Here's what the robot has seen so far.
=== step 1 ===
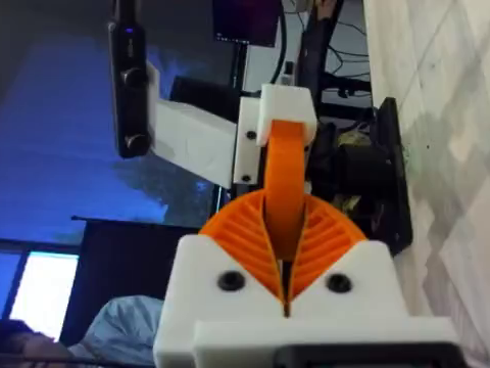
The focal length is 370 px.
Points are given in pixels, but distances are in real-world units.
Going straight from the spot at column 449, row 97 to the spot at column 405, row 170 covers 0.105 m.
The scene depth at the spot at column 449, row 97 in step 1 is 0.344 m.
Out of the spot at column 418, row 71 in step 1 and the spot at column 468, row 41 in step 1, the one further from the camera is the spot at column 418, row 71 in step 1.
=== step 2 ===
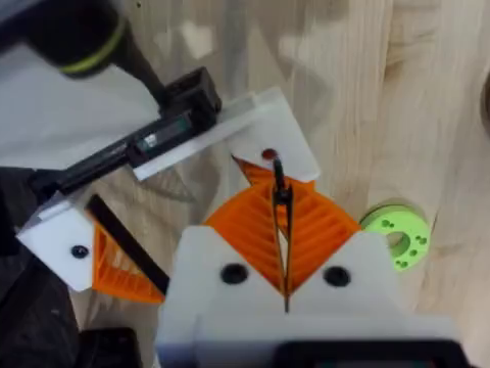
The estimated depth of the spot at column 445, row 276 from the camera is 0.481 m.
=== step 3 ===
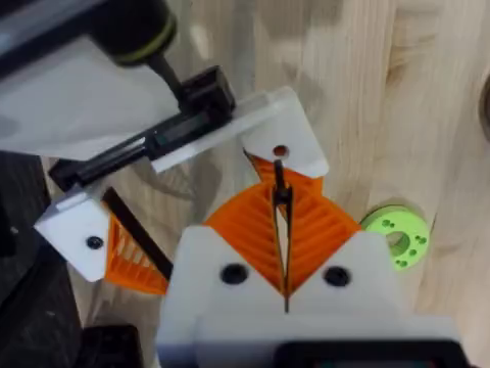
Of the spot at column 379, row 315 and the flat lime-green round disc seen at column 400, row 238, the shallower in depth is the spot at column 379, row 315.
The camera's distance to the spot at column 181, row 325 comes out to 0.113 m.
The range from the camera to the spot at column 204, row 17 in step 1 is 2.614 m.
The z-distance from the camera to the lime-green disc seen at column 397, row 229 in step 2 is 0.421 m.
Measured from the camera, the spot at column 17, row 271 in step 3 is 1.558 m away.
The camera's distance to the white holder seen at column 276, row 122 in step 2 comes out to 0.198 m.
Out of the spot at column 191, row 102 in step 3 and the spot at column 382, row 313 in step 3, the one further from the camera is the spot at column 191, row 102 in step 3.
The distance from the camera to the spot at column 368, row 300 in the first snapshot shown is 0.121 m.
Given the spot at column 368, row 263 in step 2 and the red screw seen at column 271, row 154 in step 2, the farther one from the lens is the red screw seen at column 271, row 154 in step 2.
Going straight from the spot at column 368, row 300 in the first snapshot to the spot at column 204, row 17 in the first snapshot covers 2.786 m.
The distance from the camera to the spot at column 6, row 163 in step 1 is 2.318 m.
